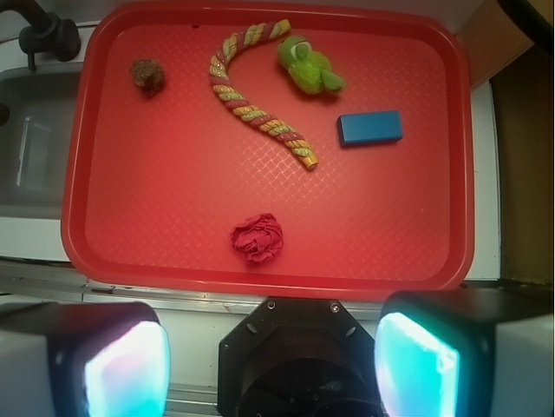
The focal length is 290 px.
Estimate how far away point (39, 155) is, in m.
0.306
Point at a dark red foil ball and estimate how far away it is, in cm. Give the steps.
Pixel: (257, 238)
Edges: (240, 251), (280, 225)
Size in the image = sqrt((280 - 240)^2 + (251 - 225)^2) = 48 px
Actual size ≈ 4.3 cm
Depth = focal length * actual size / size in the image = 290 * 4.3 / 48 = 26.0 cm
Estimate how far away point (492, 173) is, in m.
0.294
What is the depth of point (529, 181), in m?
0.260
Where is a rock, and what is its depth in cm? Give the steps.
Pixel: (148, 76)
Edges: (141, 60), (156, 91)
Size in the image = sqrt((156 - 141)^2 + (91 - 60)^2) = 34 px
Actual size ≈ 3.3 cm
Depth = focal length * actual size / size in the image = 290 * 3.3 / 34 = 28.1 cm
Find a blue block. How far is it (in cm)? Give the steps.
Pixel: (370, 128)
Edges: (338, 132), (402, 124)
Size in the image = sqrt((402 - 338)^2 + (132 - 124)^2) = 64 px
Actual size ≈ 6.4 cm
Depth = focal length * actual size / size in the image = 290 * 6.4 / 64 = 29.0 cm
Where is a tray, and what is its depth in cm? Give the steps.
Pixel: (452, 261)
Edges: (72, 137), (472, 162)
Size in the image = sqrt((472 - 72)^2 + (162 - 137)^2) = 401 px
Actual size ≈ 41.6 cm
Depth = focal length * actual size / size in the image = 290 * 41.6 / 401 = 30.1 cm
